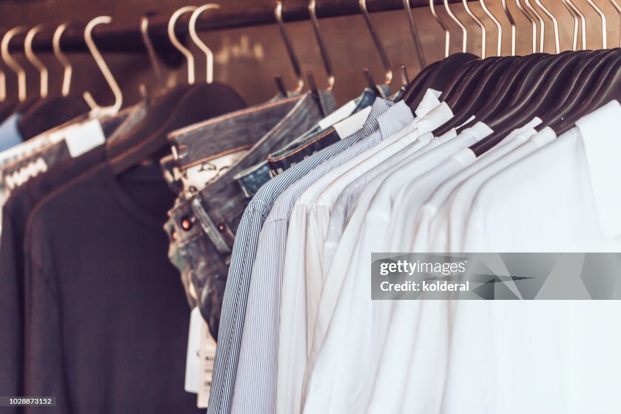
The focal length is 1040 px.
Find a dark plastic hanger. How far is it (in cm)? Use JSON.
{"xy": [182, 118], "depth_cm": 163.1}
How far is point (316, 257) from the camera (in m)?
1.213
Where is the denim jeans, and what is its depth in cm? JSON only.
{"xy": [223, 206], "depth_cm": 145.0}
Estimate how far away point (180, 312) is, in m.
1.626
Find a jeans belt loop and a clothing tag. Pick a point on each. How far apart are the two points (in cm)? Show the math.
Jeans belt loop: pixel (210, 227), depth ≈ 144.6 cm
Clothing tag: pixel (194, 352), depth ≈ 152.7 cm
Gap in the image plane ≈ 18.8 cm
Depth gap = 152.7 - 144.6 = 8.1 cm
Distance = sqrt(gap in the image plane^2 + depth gap^2) = sqrt(18.8^2 + 8.1^2) = 20.5 cm
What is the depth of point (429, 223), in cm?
110.0
